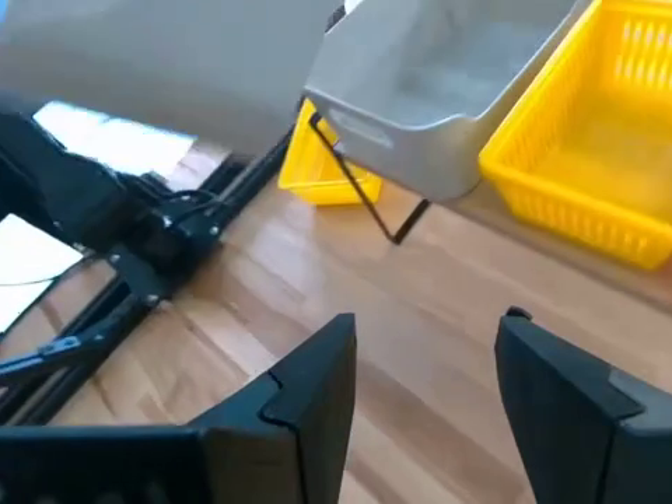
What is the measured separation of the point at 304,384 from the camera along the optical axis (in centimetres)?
7.0

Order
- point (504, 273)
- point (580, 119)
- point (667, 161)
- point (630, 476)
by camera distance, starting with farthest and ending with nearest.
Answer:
point (504, 273), point (580, 119), point (667, 161), point (630, 476)

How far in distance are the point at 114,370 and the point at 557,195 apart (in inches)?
21.31

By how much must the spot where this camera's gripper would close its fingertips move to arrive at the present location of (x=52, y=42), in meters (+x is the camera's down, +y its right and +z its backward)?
(-0.111, -0.147, -0.106)

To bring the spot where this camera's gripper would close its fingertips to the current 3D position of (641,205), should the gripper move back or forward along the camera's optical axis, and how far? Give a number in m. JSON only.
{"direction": "forward", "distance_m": 0.152}

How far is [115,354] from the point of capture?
582 mm

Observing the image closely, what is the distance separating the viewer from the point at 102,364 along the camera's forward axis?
581 mm

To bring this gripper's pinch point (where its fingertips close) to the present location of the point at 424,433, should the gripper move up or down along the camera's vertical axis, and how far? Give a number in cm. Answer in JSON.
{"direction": "down", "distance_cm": 14.0}

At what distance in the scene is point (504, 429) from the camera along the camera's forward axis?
0.36m

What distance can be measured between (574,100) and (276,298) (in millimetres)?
366

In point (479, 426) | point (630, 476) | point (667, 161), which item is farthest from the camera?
point (479, 426)

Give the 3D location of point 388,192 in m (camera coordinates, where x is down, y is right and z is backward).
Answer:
(-0.072, 0.065, -0.552)

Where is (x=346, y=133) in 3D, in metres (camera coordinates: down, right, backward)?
(-0.090, 0.009, -0.347)

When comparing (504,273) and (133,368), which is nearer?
(504,273)

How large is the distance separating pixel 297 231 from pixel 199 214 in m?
0.13

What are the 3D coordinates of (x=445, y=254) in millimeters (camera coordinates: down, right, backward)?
(2, 118, -476)

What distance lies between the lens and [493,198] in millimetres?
306

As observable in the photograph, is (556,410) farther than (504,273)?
No

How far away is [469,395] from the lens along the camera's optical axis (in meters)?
0.39

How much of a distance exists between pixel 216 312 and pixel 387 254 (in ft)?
0.71

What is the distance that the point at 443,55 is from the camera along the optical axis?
0.41 metres

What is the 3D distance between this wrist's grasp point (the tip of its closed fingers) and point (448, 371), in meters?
0.33

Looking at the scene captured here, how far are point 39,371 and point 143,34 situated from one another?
0.46 m

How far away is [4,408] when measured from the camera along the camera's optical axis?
58.1cm

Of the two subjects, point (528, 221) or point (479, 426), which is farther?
point (479, 426)

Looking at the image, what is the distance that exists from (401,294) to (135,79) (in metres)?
0.32

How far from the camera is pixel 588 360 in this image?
75 millimetres
